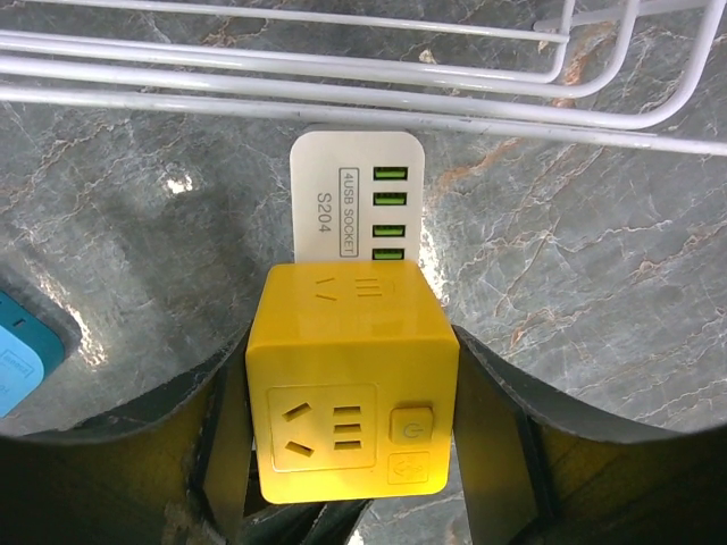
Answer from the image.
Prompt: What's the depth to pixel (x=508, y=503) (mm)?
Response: The depth is 89 millimeters.

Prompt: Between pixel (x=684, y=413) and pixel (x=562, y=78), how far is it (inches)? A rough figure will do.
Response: ~8 inches

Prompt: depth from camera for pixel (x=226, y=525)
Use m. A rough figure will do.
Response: 0.11 meters.

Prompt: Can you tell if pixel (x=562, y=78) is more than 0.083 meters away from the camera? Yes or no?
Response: Yes

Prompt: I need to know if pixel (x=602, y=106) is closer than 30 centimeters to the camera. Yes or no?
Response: Yes

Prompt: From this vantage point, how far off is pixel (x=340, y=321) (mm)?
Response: Somewhere near 126 millimeters.

